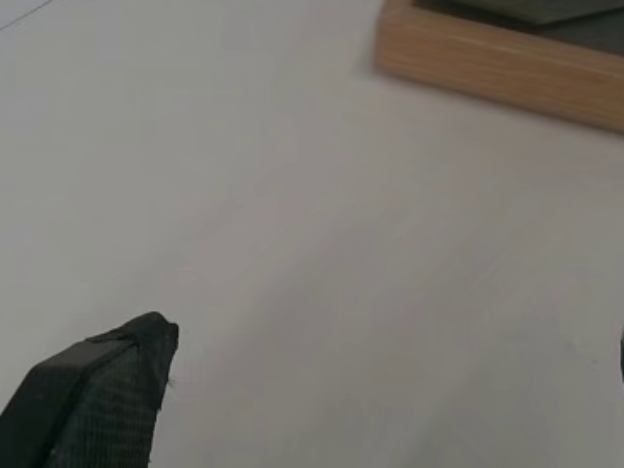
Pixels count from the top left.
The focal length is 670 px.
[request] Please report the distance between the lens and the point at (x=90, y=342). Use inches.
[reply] The point at (x=90, y=342) sits about 3.5 in away.
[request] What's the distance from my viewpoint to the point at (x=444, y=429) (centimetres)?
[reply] I'd say 16.5 cm.
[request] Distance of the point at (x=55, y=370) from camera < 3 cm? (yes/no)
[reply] no
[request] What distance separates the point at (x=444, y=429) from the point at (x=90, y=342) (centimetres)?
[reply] Just about 10.4 cm.
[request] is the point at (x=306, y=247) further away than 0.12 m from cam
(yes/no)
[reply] yes
